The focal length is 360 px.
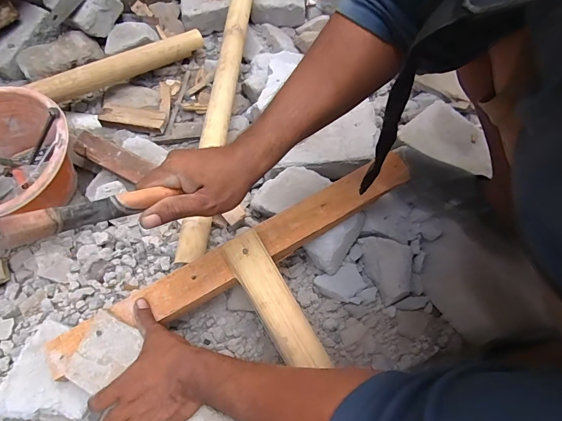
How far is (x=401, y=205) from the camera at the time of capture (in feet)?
2.309

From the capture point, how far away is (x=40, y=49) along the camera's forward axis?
2.737ft

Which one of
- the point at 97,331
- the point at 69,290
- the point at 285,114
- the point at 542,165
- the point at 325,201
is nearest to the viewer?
the point at 542,165

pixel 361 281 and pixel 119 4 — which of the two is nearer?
pixel 361 281

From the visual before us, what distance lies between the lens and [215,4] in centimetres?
90.7

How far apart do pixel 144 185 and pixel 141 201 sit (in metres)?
0.029

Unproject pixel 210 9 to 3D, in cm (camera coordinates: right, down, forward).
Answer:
(-17.9, -50.9, 90.9)

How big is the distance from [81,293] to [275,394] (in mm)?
484

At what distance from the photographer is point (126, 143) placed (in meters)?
0.757

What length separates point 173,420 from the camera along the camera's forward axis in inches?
16.95

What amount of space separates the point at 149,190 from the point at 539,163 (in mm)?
338

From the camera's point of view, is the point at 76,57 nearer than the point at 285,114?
No

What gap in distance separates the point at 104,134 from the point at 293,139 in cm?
61.2

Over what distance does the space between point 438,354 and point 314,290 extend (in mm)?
225

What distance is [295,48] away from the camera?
0.966 meters

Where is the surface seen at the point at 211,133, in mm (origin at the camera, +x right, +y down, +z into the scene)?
(-136, -151, 702)

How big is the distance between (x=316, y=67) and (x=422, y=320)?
47.2 centimetres

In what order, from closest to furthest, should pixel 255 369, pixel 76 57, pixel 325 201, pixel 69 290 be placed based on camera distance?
pixel 255 369 < pixel 325 201 < pixel 69 290 < pixel 76 57

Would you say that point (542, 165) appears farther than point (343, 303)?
No

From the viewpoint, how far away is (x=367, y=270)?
675 mm

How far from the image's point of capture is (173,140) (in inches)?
32.39

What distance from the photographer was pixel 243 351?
0.593 metres

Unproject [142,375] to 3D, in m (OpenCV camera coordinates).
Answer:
(-0.171, 0.203, 0.435)
